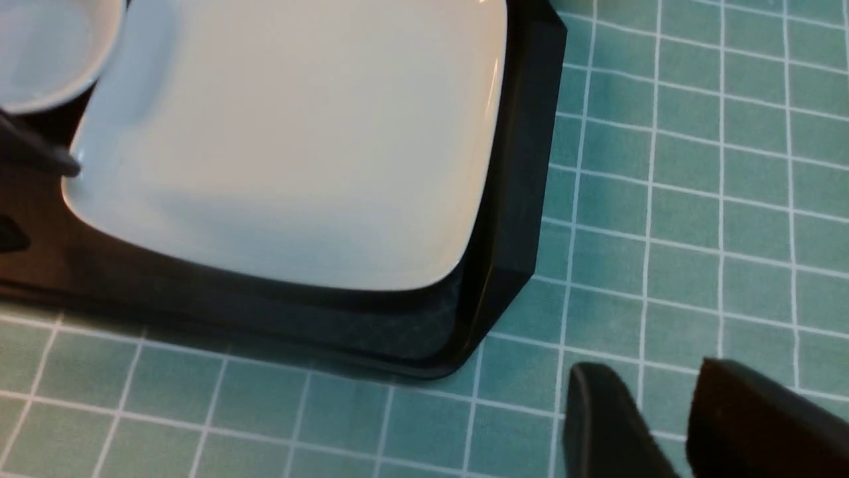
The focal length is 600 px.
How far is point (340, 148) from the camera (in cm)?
38.0
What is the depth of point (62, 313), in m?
0.340
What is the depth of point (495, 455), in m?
0.337
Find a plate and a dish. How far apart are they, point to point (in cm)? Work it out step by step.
Plate: at (281, 148), depth ≈ 37.7 cm
Dish: at (57, 32), depth ≈ 38.1 cm
Difference across the image ≈ 16.1 cm
Depth difference = 38.1 − 37.7 = 0.4 cm
Total distance = √(difference across the image² + depth difference²) = √(16.1² + 0.4²) = 16.1 cm
